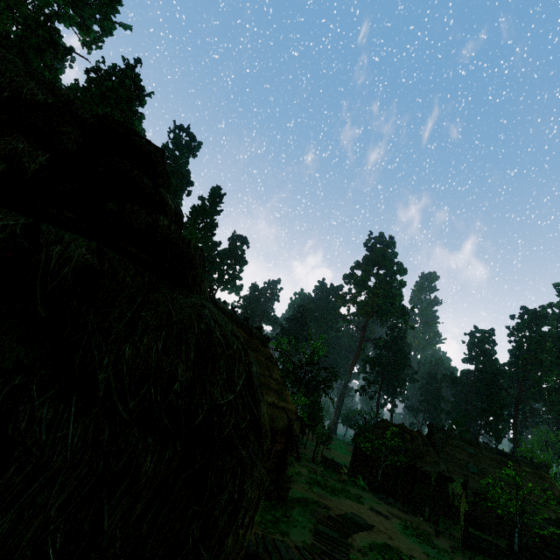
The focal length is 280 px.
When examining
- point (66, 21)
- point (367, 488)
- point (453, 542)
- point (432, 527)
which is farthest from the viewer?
point (66, 21)

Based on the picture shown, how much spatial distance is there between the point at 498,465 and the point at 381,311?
1588 inches

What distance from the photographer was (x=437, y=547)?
1532cm

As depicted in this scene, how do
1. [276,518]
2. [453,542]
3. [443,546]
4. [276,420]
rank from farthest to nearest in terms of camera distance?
[453,542] > [443,546] > [276,420] > [276,518]

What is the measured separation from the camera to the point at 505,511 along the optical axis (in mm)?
16578

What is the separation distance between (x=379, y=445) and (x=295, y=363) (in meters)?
15.1

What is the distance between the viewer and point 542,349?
6091cm

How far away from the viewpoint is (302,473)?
19.9 meters

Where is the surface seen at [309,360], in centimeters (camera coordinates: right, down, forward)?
(412, 1124, 3931)

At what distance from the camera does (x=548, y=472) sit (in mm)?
31172

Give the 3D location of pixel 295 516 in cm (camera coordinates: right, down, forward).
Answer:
(68, 1052, 1245)

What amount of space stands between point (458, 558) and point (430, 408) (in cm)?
6291

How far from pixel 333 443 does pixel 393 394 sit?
19.6 meters

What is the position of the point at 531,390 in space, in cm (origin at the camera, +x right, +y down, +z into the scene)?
(5194, 2285, 5781)

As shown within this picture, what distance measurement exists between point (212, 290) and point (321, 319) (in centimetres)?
6493

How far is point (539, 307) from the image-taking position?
6562 centimetres

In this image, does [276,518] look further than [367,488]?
No

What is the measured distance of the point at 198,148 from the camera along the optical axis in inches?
2393

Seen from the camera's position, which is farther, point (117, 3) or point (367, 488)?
point (117, 3)

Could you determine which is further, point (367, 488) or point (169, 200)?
point (367, 488)

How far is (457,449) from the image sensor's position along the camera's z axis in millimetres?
31344

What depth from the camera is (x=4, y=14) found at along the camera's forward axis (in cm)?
2253

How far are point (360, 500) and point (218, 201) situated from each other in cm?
5167
